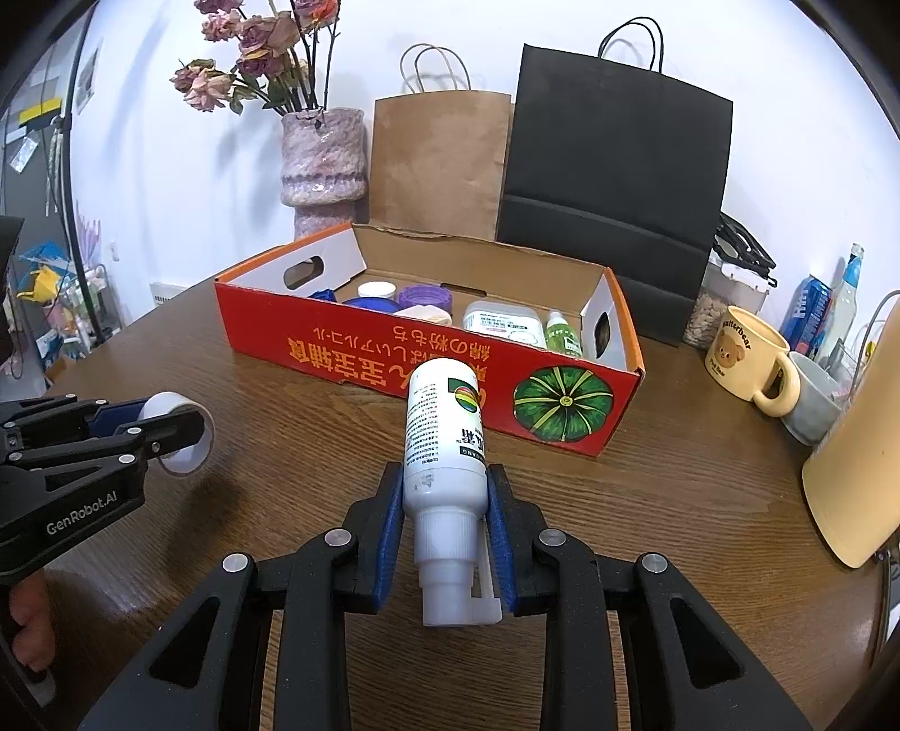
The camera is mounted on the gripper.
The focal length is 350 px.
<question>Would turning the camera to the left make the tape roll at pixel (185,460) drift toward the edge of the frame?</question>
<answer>No</answer>
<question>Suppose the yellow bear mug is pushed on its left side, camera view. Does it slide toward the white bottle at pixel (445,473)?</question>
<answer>No</answer>
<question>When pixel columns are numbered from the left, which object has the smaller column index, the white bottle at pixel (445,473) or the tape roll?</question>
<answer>The tape roll</answer>
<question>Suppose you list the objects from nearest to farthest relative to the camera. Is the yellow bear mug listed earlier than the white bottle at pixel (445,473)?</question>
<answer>No</answer>
